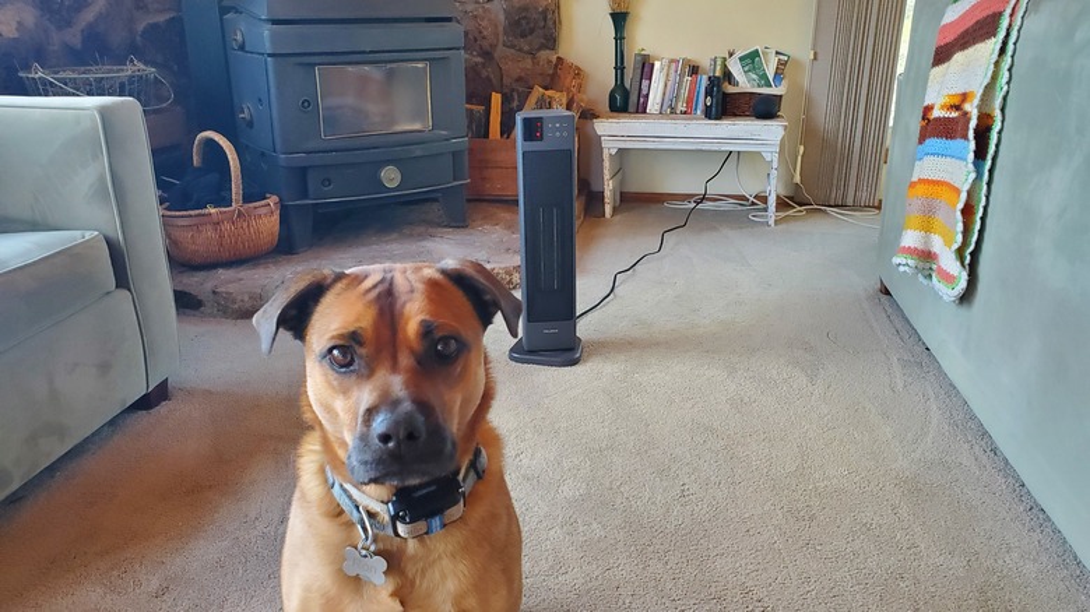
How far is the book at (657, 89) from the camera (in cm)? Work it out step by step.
Edge pixels: (662, 58), (653, 113)
Actual size ≈ 25.3 cm
Size in pixels = √((662 − 653)² + (113 − 58)²) = 56 px
Focal length ≈ 830 px
Distance from the camera = focal length × actual size ÷ size in pixels = 830 × 25.3 ÷ 56 = 375.0 cm
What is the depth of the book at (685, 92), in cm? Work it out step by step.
Edge pixels: (687, 65), (685, 113)
Actual size ≈ 22.2 cm
Size in pixels = √((687 − 685)² + (113 − 65)²) = 48 px
Distance from the camera = focal length × actual size ÷ size in pixels = 830 × 22.2 ÷ 48 = 383.9 cm
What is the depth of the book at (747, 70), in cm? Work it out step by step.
Edge pixels: (748, 48), (762, 88)
Actual size ≈ 19.0 cm
Size in pixels = √((762 − 748)² + (88 − 48)²) = 42 px
Distance from the camera = focal length × actual size ÷ size in pixels = 830 × 19.0 ÷ 42 = 375.5 cm
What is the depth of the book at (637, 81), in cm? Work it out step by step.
Edge pixels: (643, 51), (632, 113)
Actual size ≈ 28.7 cm
Size in pixels = √((643 − 632)² + (113 − 51)²) = 63 px
Distance from the camera = focal length × actual size ÷ size in pixels = 830 × 28.7 ÷ 63 = 378.1 cm
